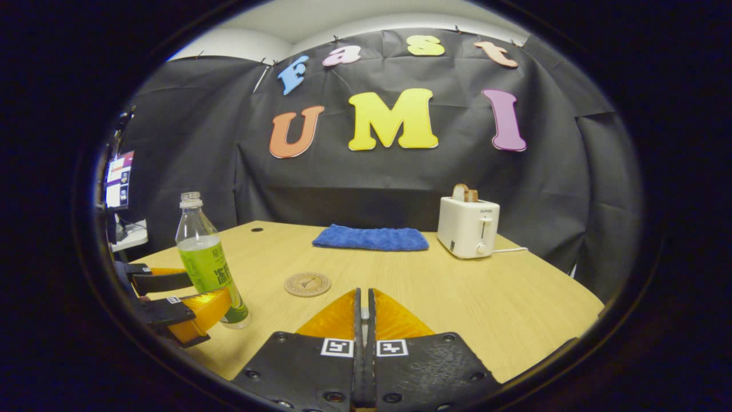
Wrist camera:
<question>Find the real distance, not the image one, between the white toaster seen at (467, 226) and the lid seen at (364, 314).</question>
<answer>approx. 15.7 inches</answer>
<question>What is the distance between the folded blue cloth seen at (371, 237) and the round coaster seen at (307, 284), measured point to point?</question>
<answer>approx. 12.0 inches</answer>
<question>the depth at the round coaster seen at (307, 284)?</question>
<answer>approx. 12.3 inches</answer>
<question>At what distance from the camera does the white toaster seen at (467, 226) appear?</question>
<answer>approx. 16.1 inches</answer>
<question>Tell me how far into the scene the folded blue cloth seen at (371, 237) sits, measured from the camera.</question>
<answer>approx. 23.0 inches</answer>
